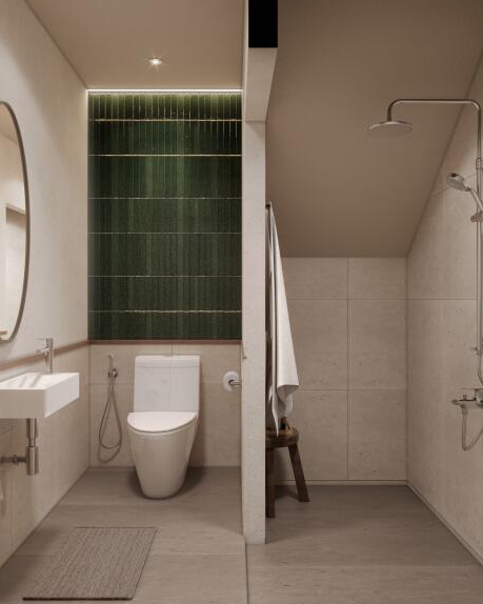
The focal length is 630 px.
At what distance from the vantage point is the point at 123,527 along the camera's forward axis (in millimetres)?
3201

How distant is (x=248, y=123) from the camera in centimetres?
304

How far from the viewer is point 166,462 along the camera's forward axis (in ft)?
11.6

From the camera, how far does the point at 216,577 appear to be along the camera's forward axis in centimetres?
264

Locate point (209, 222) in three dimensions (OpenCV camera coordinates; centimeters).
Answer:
(-22, -55, 435)

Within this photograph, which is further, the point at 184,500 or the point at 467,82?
the point at 184,500

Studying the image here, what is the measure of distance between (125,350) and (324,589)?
7.40 ft

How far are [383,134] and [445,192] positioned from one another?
2.69 feet

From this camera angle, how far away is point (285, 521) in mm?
3391

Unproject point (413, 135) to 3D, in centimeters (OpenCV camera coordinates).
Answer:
(89, -87, 328)

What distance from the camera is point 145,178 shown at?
14.2ft

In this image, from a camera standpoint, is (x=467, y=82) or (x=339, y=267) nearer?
(x=467, y=82)

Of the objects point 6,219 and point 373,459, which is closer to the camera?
point 6,219

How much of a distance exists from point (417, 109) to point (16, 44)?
196cm

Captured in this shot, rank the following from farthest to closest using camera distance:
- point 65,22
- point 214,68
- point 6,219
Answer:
point 214,68 > point 65,22 > point 6,219

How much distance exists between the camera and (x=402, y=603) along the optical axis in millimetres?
2478

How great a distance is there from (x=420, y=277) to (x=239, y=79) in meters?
1.74

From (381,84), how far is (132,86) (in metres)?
1.87

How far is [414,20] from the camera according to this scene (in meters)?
2.82

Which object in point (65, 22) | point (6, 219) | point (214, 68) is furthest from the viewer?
point (214, 68)

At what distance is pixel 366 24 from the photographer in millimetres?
2838

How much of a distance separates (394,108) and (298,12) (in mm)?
703

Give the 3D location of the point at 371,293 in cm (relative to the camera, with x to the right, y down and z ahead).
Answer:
(84, -6, 406)
